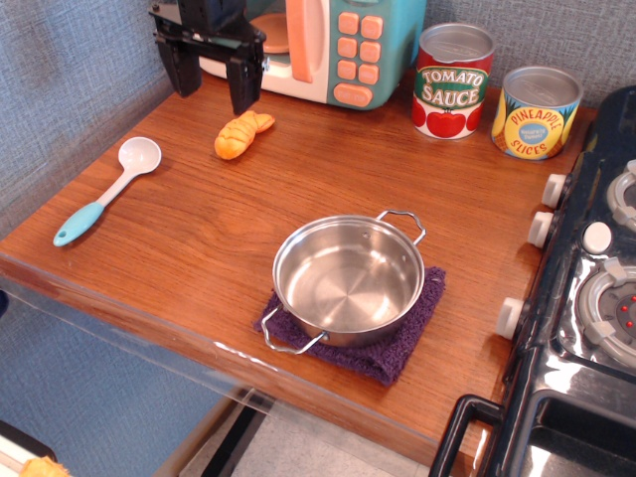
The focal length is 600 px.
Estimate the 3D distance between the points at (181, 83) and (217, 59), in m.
0.046
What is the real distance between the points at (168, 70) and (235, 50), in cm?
6.3
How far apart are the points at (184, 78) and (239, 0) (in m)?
0.078
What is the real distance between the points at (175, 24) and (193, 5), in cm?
3.0
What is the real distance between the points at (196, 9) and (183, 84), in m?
0.078
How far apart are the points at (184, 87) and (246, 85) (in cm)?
7.0
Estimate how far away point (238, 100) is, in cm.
46.0
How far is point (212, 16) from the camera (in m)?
0.423
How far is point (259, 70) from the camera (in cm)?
43.9
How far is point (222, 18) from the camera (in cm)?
43.4
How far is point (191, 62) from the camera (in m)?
0.485
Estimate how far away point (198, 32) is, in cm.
43.2
